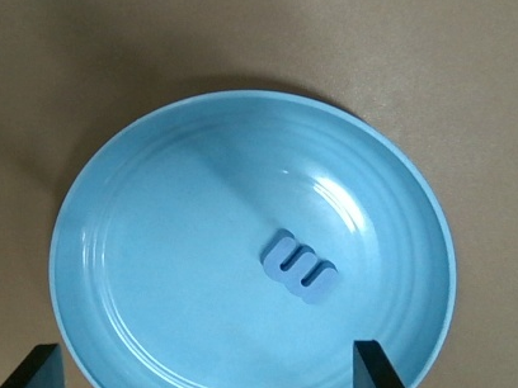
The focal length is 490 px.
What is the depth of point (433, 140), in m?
0.240
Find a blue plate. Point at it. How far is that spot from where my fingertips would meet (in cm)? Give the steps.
Where the fingertips would meet: pixel (209, 348), depth ≈ 16.4 cm
Blue plate: pixel (248, 231), depth ≈ 24.9 cm
Forward = object depth − fingertip depth = 24.9 − 16.4 = 8.5 cm
Right of the fingertips ≈ 1.4 cm
Down from the fingertips ≈ -2.8 cm
Total distance = √(forward² + right² + down²) = √(8.5² + 1.4² + (-2.8)²) = 9.1 cm
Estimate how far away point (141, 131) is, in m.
0.222
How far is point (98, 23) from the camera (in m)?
0.232
